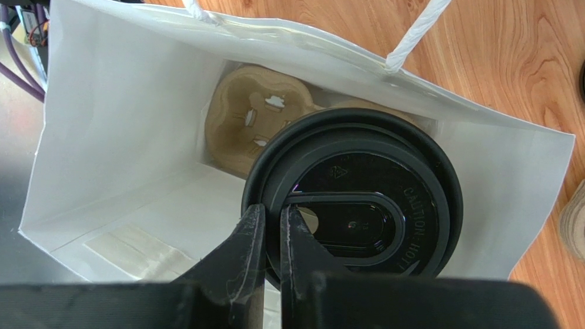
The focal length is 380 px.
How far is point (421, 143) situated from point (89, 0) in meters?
0.156

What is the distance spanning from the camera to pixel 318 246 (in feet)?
0.320

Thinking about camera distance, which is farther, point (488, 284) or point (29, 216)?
point (29, 216)

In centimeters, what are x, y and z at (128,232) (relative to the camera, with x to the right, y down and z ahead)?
(-9.8, 4.0, 22.1)

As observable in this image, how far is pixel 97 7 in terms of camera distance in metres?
0.176

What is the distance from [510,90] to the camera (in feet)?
1.238

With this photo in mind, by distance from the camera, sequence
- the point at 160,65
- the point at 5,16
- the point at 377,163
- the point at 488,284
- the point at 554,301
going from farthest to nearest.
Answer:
1. the point at 5,16
2. the point at 554,301
3. the point at 160,65
4. the point at 377,163
5. the point at 488,284

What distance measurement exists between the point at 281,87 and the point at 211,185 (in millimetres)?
119

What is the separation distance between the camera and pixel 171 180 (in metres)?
0.320

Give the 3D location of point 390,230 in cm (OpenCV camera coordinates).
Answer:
(3.8, 2.6, 15.0)

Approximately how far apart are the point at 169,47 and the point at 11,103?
1.149 feet

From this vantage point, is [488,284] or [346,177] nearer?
[488,284]

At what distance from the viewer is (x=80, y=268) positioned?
17.7 centimetres

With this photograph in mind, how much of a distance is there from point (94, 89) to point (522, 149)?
20.3 cm

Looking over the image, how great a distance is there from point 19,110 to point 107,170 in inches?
13.63

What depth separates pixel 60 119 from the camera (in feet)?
0.584

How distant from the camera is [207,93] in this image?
0.372 meters

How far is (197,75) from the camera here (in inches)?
12.96

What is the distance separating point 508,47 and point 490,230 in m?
0.281

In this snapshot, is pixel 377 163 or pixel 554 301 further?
pixel 554 301

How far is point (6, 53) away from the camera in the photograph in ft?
1.519

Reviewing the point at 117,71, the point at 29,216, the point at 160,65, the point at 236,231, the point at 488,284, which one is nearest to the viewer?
the point at 488,284

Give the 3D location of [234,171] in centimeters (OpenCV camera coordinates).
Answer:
(-6.0, 0.7, 39.2)
